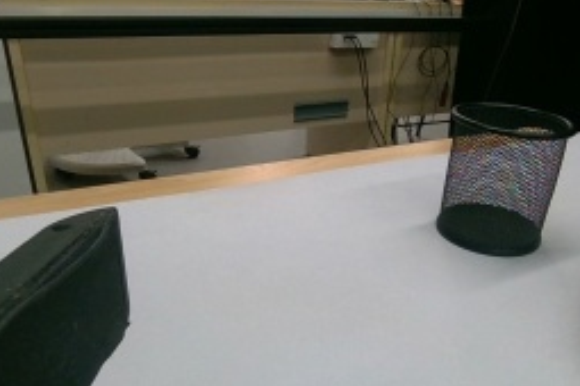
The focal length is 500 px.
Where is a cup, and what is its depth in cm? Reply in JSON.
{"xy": [510, 137], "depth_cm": 33.7}
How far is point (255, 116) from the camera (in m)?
1.594
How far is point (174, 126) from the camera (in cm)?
148.5
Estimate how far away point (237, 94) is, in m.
1.532
